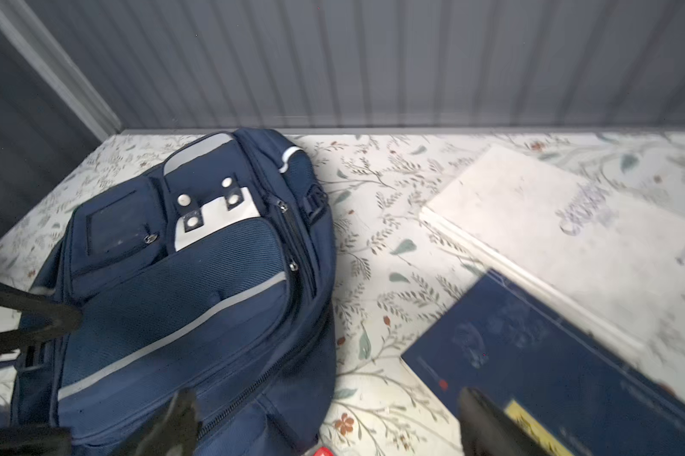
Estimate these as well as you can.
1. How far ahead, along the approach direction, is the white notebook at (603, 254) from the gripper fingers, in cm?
roughly 17.2cm
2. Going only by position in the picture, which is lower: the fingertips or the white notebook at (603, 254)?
the fingertips
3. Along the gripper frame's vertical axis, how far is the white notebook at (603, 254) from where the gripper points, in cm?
down 4.6cm
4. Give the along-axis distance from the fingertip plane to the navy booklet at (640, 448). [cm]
roughly 5.3cm
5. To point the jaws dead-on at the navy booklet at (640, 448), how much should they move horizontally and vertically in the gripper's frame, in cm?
right 21.5cm, down 12.2cm
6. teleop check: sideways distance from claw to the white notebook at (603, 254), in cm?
right 25.9cm
